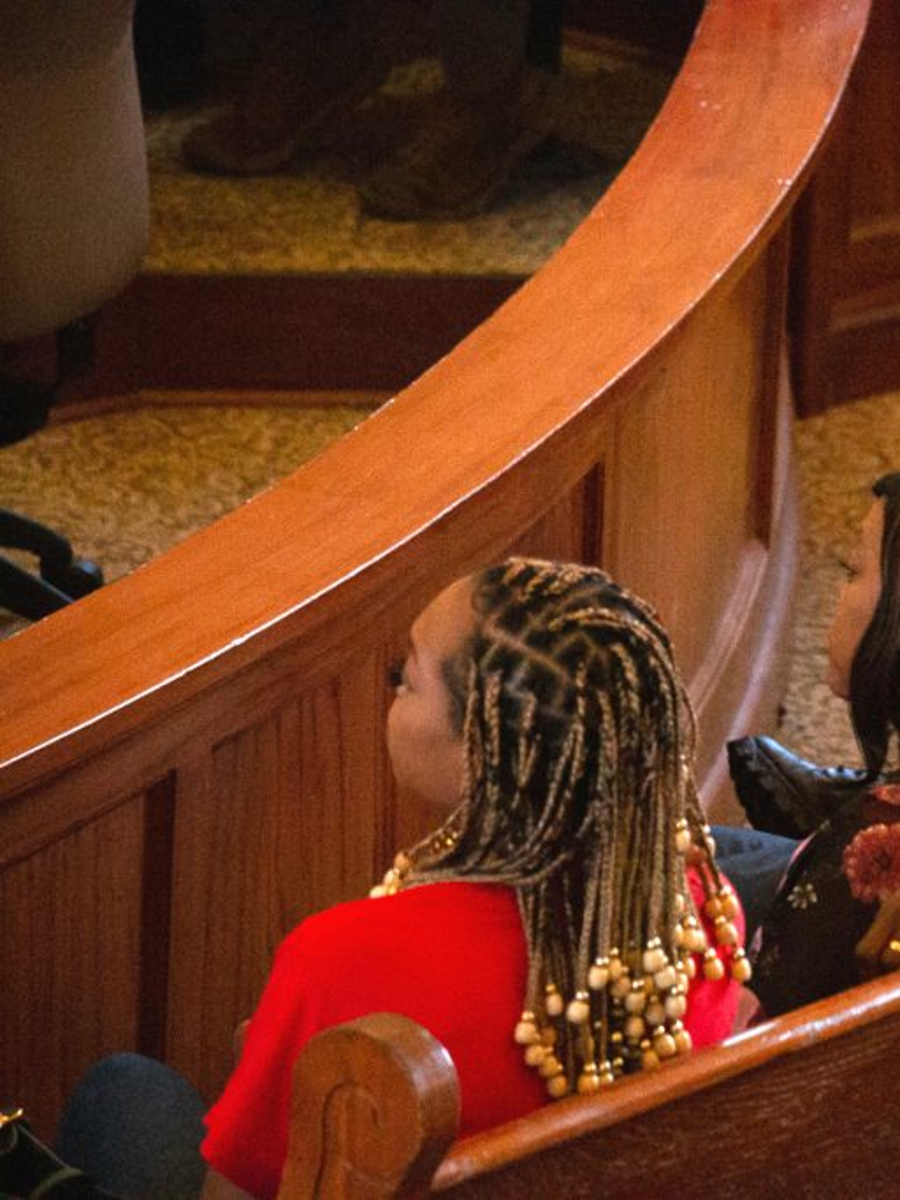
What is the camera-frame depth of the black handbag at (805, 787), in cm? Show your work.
Opposite edges: (727, 743), (862, 790)
Real size across the line of sight ≈ 11.2 cm
Size in the image = √((862 − 727)² + (790 − 743)²) = 143 px
Focal length ≈ 15470 px
Depth = focal length × real size / size in the image = 15470 × 11.2 / 143 = 1211.6 cm
